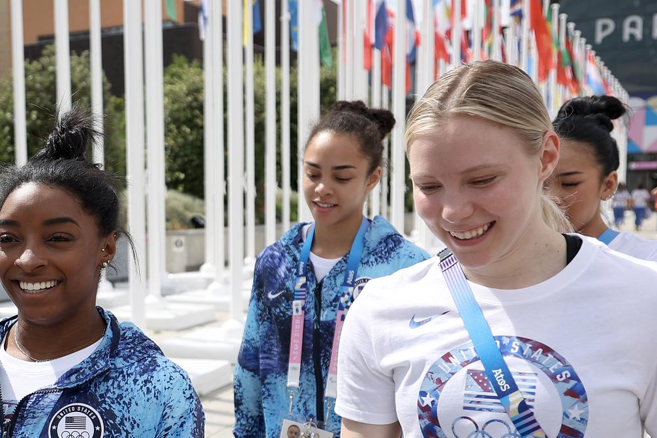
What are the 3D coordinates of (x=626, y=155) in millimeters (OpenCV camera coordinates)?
(14196, -2929, 49914)

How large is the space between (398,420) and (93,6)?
11253 mm

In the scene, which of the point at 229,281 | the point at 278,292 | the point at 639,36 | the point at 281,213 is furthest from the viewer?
the point at 639,36

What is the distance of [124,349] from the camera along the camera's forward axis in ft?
5.57

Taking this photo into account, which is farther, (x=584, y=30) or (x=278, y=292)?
(x=584, y=30)

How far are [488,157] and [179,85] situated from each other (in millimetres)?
23073

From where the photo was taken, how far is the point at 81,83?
2410 cm

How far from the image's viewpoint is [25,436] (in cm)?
160

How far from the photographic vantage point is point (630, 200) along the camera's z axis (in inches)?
1701

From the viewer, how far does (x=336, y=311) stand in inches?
112

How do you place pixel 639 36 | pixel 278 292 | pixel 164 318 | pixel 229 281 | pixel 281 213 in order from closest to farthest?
pixel 278 292
pixel 164 318
pixel 229 281
pixel 281 213
pixel 639 36

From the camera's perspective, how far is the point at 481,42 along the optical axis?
724 inches

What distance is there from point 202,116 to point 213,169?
12458 millimetres

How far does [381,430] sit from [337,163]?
1.43 metres

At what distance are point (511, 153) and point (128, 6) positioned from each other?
322 inches

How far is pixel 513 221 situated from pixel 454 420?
0.33 meters

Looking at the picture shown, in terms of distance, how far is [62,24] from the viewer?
30.1 feet

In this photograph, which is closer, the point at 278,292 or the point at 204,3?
the point at 278,292

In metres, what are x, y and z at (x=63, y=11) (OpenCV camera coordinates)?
(-2.63, -2.06, 9.57)

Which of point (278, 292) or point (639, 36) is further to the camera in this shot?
point (639, 36)

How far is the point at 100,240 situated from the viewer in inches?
70.6

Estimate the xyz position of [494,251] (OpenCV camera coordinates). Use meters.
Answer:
(0.26, 0.06, 1.62)

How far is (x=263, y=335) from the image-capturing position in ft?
9.75
